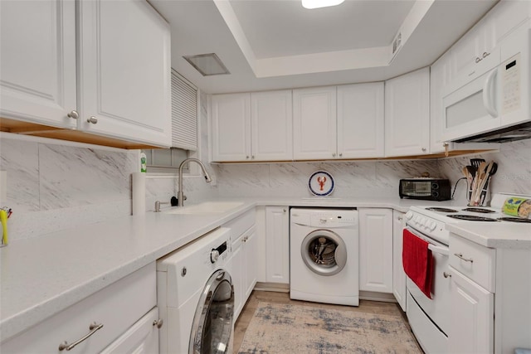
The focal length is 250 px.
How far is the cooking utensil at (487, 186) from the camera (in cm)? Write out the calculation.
Edges: (495, 162), (481, 206)
Physical size: about 34.3 cm
Size in the image = sqrt((495 - 481)^2 + (206 - 162)^2) = 46 px
Depth = focal length * physical size / size in the image = 250 * 34.3 / 46 = 186.4 cm
